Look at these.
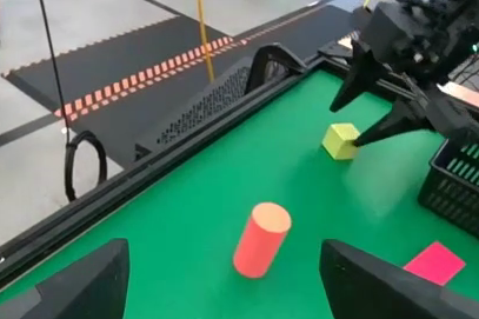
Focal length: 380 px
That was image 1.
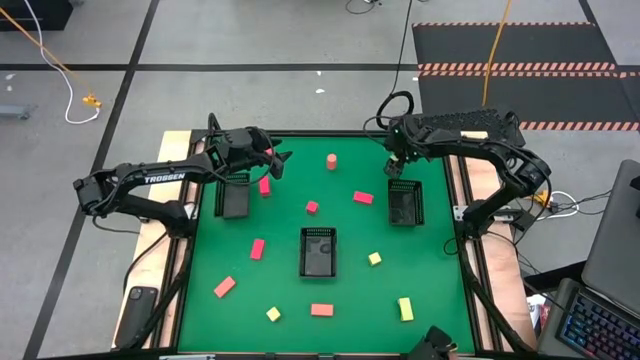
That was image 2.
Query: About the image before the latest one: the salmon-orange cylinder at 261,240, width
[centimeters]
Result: Around 2.8 centimeters
